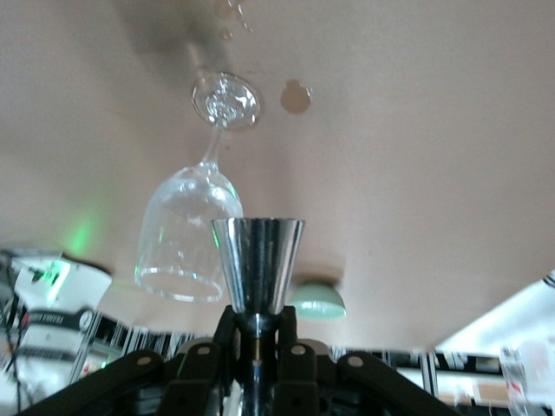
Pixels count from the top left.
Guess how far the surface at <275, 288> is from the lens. 5.3 inches
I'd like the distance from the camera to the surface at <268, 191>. 18.6 inches
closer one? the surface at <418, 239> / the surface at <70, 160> The surface at <70, 160>
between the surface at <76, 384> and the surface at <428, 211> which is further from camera The surface at <428, 211>
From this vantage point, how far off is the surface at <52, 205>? 22.2 inches
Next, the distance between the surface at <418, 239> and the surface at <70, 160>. 20.9 inches
